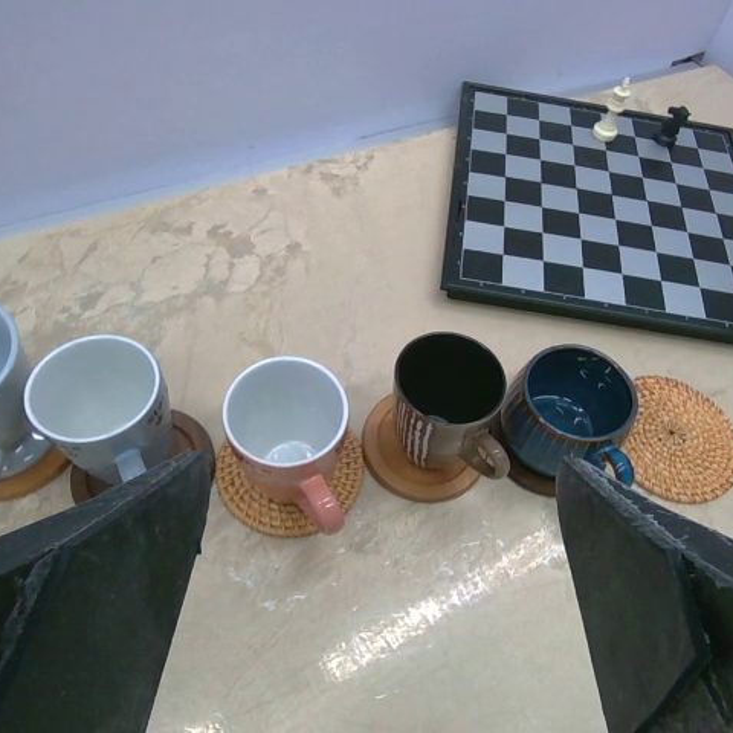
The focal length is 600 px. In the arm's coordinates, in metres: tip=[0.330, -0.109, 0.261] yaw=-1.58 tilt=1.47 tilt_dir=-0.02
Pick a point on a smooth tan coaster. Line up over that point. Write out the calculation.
Smooth tan coaster: at (420, 484)
Where the gripper would land: (360, 658)
Gap right in the image ~ 0.036 m
Gap up in the image ~ 0.108 m
Image right, in the arm's axes = (cos(yaw), sin(yaw)) = (cos(-1.58), sin(-1.58)) = (-0.009, -1.000)
Image up, in the arm's axes = (-sin(yaw), cos(yaw)) = (1.000, -0.009)
Move = gap right * image right + gap up * image up = 0.036 * (-0.009, -1.000) + 0.108 * (1.000, -0.009) = (0.108, -0.037) m
Target = tip + move = (0.330, -0.109) + (0.108, -0.037) = (0.438, -0.146) m
Distance to move = sqrt(0.108**2 + (-0.037)**2) = 0.114 m
Lined up already (within 0.02 m)? 0.114 >= 0.02, so no
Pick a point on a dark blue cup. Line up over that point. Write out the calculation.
Dark blue cup: at (573, 400)
Where the gripper would land: (360, 658)
Gap right in the image ~ 0.148 m
Gap up in the image ~ 0.173 m
Image right, in the arm's axes = (cos(yaw), sin(yaw)) = (cos(-1.58), sin(-1.58)) = (-0.009, -1.000)
Image up, in the arm's axes = (-sin(yaw), cos(yaw)) = (1.000, -0.009)
Move = gap right * image right + gap up * image up = 0.148 * (-0.009, -1.000) + 0.173 * (1.000, -0.009) = (0.172, -0.150) m
Target = tip + move = (0.330, -0.109) + (0.172, -0.150) = (0.502, -0.259) m
Distance to move = sqrt(0.172**2 + (-0.150)**2) = 0.228 m
Lined up already (within 0.02 m)? 0.228 >= 0.02, so no
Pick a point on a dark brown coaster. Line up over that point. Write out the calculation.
Dark brown coaster: at (188, 434)
Where the gripper would land: (360, 658)
Gap right in the image ~ -0.123 m
Gap up in the image ~ 0.137 m
Image right, in the arm's axes = (cos(yaw), sin(yaw)) = (cos(-1.58), sin(-1.58)) = (-0.009, -1.000)
Image up, in the arm's axes = (-sin(yaw), cos(yaw)) = (1.000, -0.009)
Move = gap right * image right + gap up * image up = -0.123 * (-0.009, -1.000) + 0.137 * (1.000, -0.009) = (0.138, 0.122) m
Target = tip + move = (0.330, -0.109) + (0.138, 0.122) = (0.468, 0.013) m
Distance to move = sqrt(0.138**2 + 0.122**2) = 0.184 m
Lined up already (within 0.02 m)? 0.184 >= 0.02, so no
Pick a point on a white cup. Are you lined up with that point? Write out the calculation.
White cup: at (96, 400)
Where the gripper would land: (360, 658)
Gap right in the image ~ -0.164 m
Gap up in the image ~ 0.126 m
Image right, in the arm's axes = (cos(yaw), sin(yaw)) = (cos(-1.58), sin(-1.58)) = (-0.009, -1.000)
Image up, in the arm's axes = (-sin(yaw), cos(yaw)) = (1.000, -0.009)
Move = gap right * image right + gap up * image up = -0.164 * (-0.009, -1.000) + 0.126 * (1.000, -0.009) = (0.127, 0.163) m
Target = tip + move = (0.330, -0.109) + (0.127, 0.163) = (0.457, 0.054) m
Distance to move = sqrt(0.127**2 + 0.163**2) = 0.207 m
Lined up (within 0.02 m)? 0.207 >= 0.02, so no
